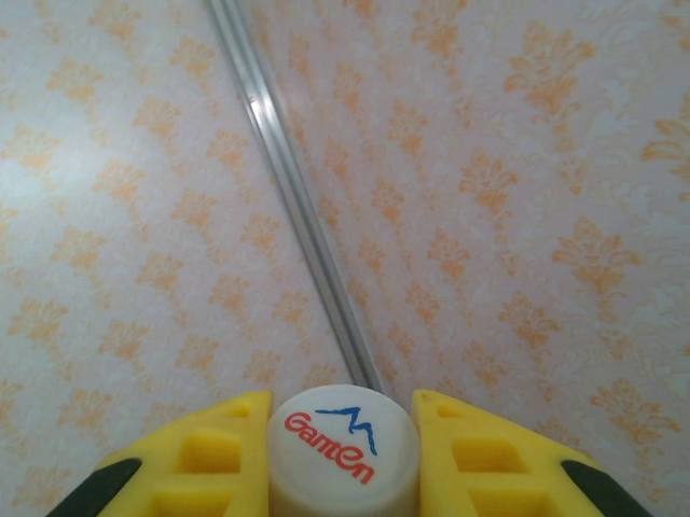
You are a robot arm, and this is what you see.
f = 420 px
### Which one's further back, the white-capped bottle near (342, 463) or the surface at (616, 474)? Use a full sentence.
Given the white-capped bottle near (342, 463) and the surface at (616, 474), the farther one from the lens is the surface at (616, 474).

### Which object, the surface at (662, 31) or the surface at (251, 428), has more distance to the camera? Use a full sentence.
Looking at the surface at (662, 31) and the surface at (251, 428), the one further back is the surface at (662, 31).

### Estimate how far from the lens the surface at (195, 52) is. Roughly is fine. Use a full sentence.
From the lens, the surface at (195, 52) is about 554 mm away.

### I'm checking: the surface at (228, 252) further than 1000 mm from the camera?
No

